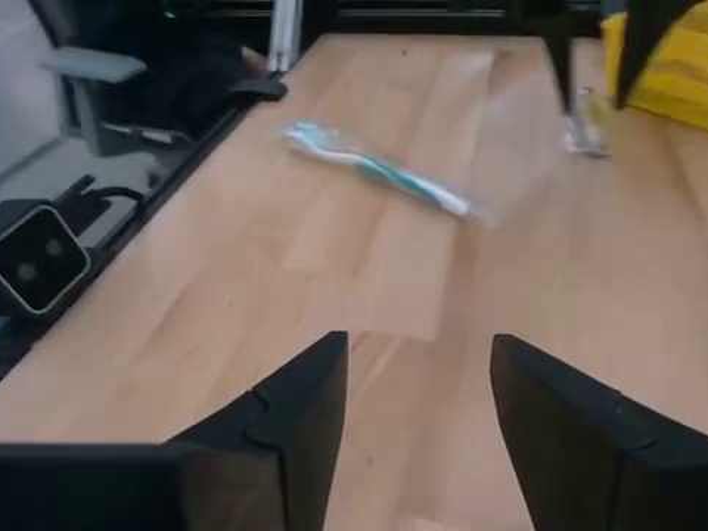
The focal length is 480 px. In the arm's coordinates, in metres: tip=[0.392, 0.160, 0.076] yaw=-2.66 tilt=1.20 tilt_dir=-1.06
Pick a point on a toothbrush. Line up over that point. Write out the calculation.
Toothbrush: pixel (310, 139)
Going straight down, the gripper lands at: (433, 509)
Error right in the image ≈ -0.070 m
Error up in the image ≈ 0.251 m
Image right, in the arm's axes = (cos(yaw), sin(yaw)) = (cos(-2.66), sin(-2.66)) = (-0.886, -0.463)
Image up, in the arm's axes = (-sin(yaw), cos(yaw)) = (0.463, -0.886)
Move = error right * image right + error up * image up = -0.070 * (-0.886, -0.463) + 0.251 * (0.463, -0.886) = (0.178, -0.190) m
Target = tip + move = (0.392, 0.160) + (0.178, -0.190) = (0.570, -0.030) m
Length of the move = sqrt(0.178^2 + (-0.190)^2) = 0.260 m
Lined up to begin with (within 0.02 m)? 0.260 >= 0.02, so no
